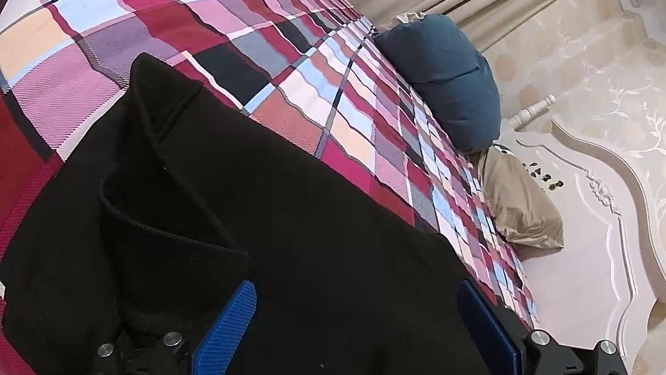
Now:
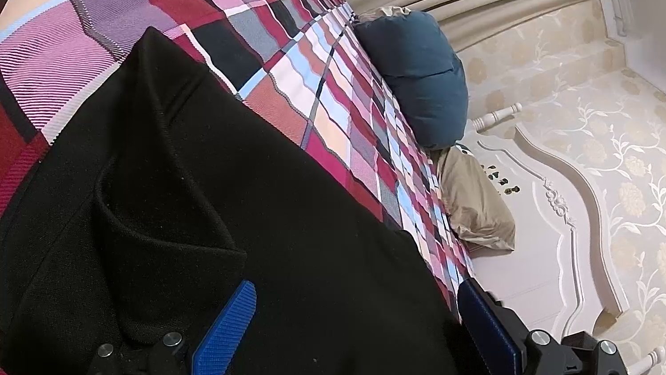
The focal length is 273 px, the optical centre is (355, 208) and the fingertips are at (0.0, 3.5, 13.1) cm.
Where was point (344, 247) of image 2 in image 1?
[361, 250]
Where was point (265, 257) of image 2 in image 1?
[269, 261]
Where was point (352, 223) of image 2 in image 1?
[370, 226]
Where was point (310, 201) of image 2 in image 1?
[320, 205]
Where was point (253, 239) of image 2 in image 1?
[257, 240]
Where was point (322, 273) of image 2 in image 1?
[334, 277]
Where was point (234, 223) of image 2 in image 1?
[236, 228]
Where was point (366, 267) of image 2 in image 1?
[388, 270]
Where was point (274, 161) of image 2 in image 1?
[277, 166]
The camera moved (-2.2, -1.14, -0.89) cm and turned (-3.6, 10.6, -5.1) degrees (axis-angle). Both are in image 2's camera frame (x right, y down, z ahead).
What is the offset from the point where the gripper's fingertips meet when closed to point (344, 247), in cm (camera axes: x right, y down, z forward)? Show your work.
Same point in image 1: (361, 250)
Lens distortion: small
With the camera's turn undone = (361, 250) rotated by (3.6, -10.6, 5.1) degrees = (307, 231)
Disparity in x = 307 - 344 = -37 px
Pixels from centre = 307 - 355 = -48 px
Depth = (focal length * move right - pixels from centre * move ahead) / disparity = (273 * (-2.2) - (-48) * (-0.89)) / (-37) = (-600.6 - 42.72) / (-37) = -643.32 / (-37) = 17.4 cm
Right of the camera = (x - centre x) * depth / focal length = (344 - 355) * 17.4 / 273 = -0.7 cm
Down from the camera = (y - centre y) * depth / focal length = (247 - 208) * 17.4 / 273 = 2.5 cm
From the fingertips = (right, down, depth) - fingertips = (-0.7, 2.5, 17.4) - (0.0, 3.5, 13.1) = (-0.7, -1.0, 4.3) cm
Between the fingers? no
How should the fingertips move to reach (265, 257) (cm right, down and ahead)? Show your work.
Same point in image 1: (269, 261)
Lens distortion: small
With the camera's turn undone = (269, 261) rotated by (3.6, -10.6, 5.1) degrees = (206, 236)
Disparity in x = 206 - 265 = -59 px
Pixels from centre = 206 - 355 = -149 px
Depth = (focal length * move right - pixels from centre * move ahead) / disparity = (273 * (-2.2) - (-149) * (-0.89)) / (-59) = (-600.6 - 132.61) / (-59) = -733.21 / (-59) = 12.4 cm
Right of the camera ~ -4.3 cm
Down from the camera ~ 2.4 cm
From the fingertips = (right, down, depth) - fingertips = (-4.3, 2.4, 12.4) - (0.0, 3.5, 13.1) = (-4.3, -1.1, -0.7) cm
Between the fingers? maybe
